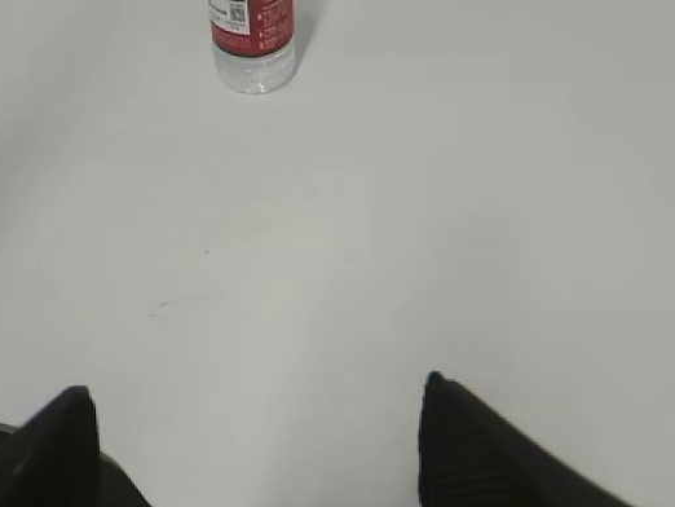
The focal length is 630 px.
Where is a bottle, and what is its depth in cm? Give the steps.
Location: (254, 42)
Edge pixels: (214, 47), (294, 47)
Size in the image = 294 − 214 = 80 px
True size ≈ 6.0 cm
Distance from the camera = focal length × true size ÷ size in the image = 630 × 6.0 ÷ 80 = 47.2 cm
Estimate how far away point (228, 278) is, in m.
0.40
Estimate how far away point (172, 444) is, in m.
0.34
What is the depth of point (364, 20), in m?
0.55
